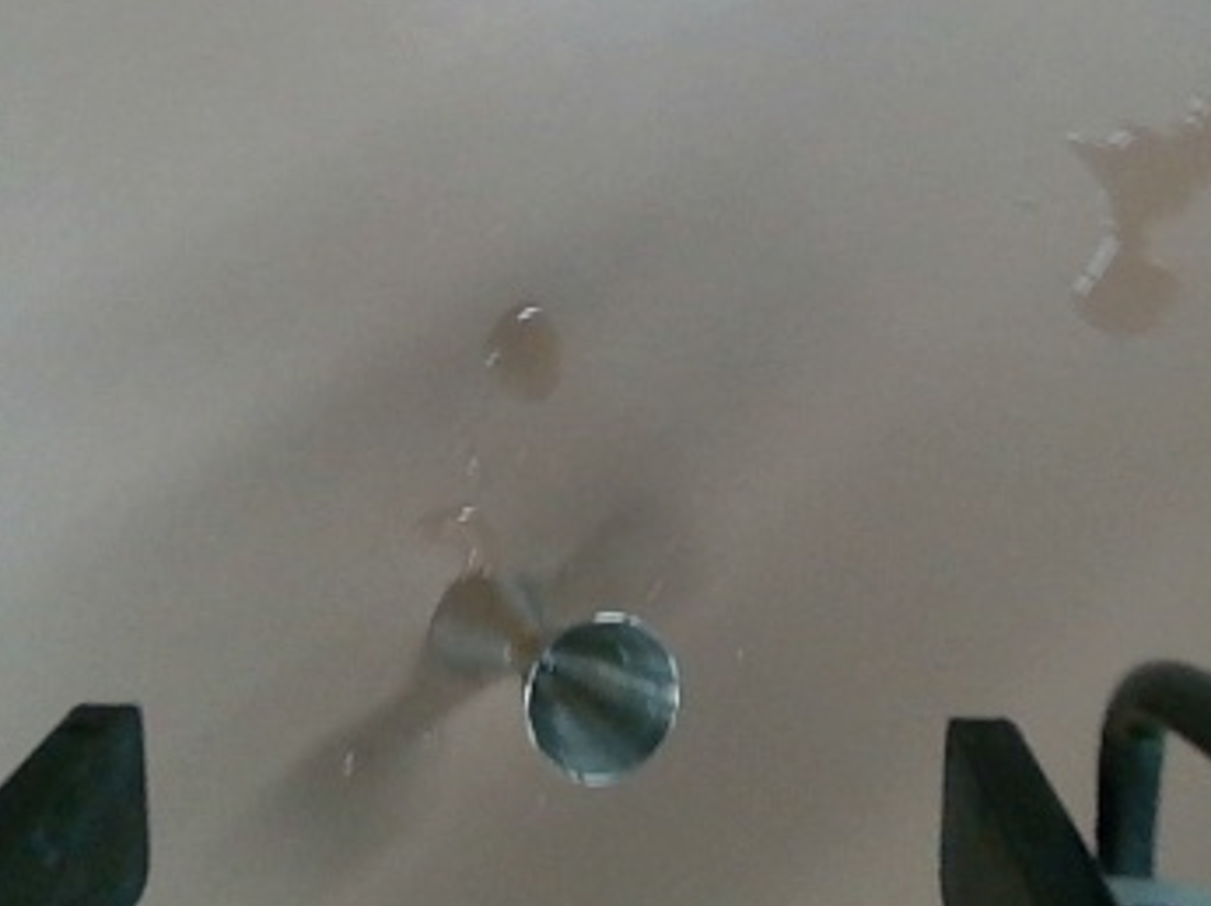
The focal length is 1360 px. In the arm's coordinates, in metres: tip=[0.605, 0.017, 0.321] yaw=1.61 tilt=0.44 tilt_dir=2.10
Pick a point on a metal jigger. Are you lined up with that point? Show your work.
Metal jigger: pixel (600, 676)
Spot straight below the gripper: (242, 554)
Offset right in the image ≈ 0.095 m
Offset up in the image ≈ -0.033 m
Image right, in the arm's axes = (cos(yaw), sin(yaw)) = (cos(1.61), sin(1.61)) = (-0.039, 0.999)
Image up, in the arm's axes = (-sin(yaw), cos(yaw)) = (-0.999, -0.039)
Move = offset right × image right + offset up × image up = 0.095 × (-0.039, 0.999) + (-0.033) × (-0.999, -0.039) = (0.029, 0.096) m
Target = tip + move = (0.605, 0.017) + (0.029, 0.096) = (0.634, 0.113) m
Length of the move = √(0.029² + 0.096²) = 0.100 m
Lined up (within 0.02 m)? 0.100 ≥ 0.02, so no
